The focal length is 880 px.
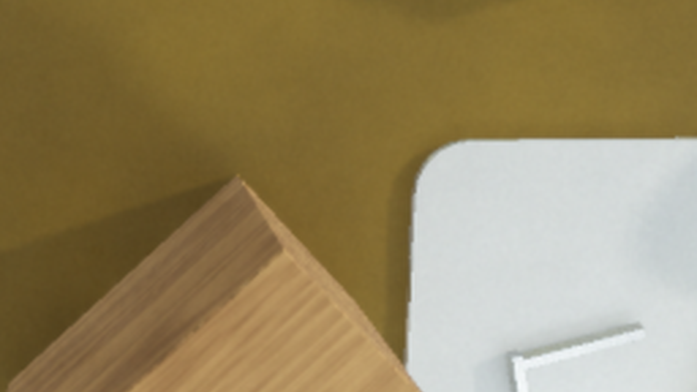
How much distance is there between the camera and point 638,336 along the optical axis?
26.9 centimetres

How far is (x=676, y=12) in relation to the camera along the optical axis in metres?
0.258

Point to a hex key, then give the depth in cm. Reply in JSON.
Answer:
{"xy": [562, 352], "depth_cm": 26.4}

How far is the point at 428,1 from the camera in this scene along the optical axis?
23.9 cm

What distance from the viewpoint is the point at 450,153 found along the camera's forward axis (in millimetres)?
247
